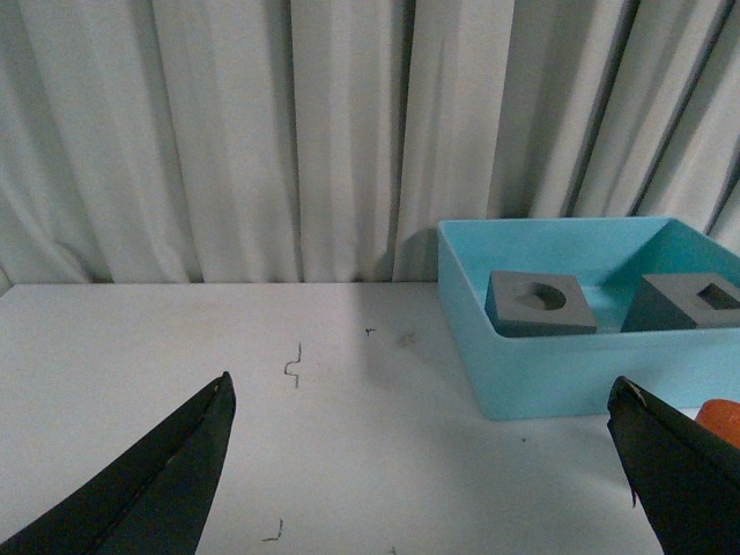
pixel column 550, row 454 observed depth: 0.39 metres
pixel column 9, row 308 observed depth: 0.56 metres
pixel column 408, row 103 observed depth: 0.48 metres
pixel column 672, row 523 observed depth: 0.08 metres
